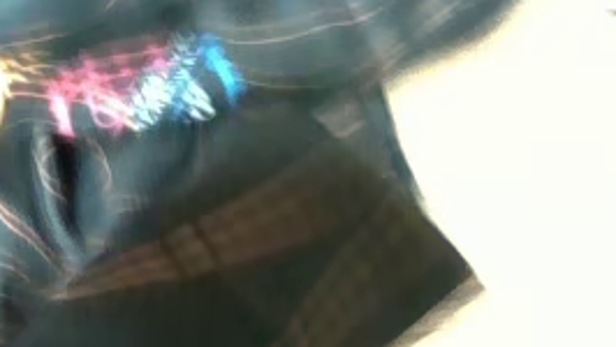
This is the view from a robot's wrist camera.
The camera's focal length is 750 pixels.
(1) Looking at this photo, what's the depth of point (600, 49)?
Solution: Its depth is about 20.4 cm.
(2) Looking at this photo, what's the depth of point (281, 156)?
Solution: Its depth is about 18.3 cm.
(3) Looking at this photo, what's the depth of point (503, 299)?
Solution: Its depth is about 20.1 cm.
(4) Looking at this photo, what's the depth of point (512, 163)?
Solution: Its depth is about 20.1 cm.
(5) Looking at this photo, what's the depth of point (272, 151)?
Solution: Its depth is about 18.3 cm.
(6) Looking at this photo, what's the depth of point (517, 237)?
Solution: Its depth is about 20.1 cm.
